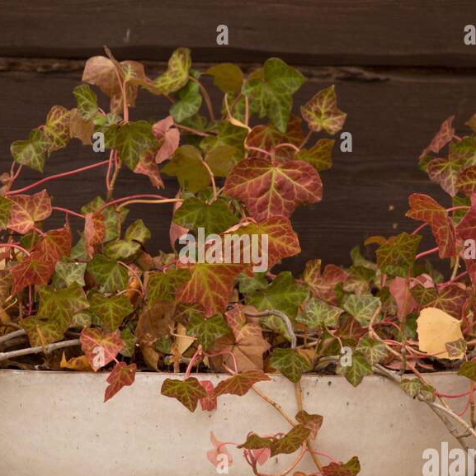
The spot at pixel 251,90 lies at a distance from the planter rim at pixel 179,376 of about 0.2 metres.
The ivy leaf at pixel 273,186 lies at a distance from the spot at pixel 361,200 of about 0.3 metres.
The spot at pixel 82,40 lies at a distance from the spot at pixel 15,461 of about 0.5 metres.
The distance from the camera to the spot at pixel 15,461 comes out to 1.2 metres.
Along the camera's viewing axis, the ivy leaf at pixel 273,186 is 1.2 metres out.
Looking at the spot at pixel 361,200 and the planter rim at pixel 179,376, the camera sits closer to the planter rim at pixel 179,376.
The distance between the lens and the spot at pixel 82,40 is 1.5 metres.
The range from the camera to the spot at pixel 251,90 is 1.3 metres.
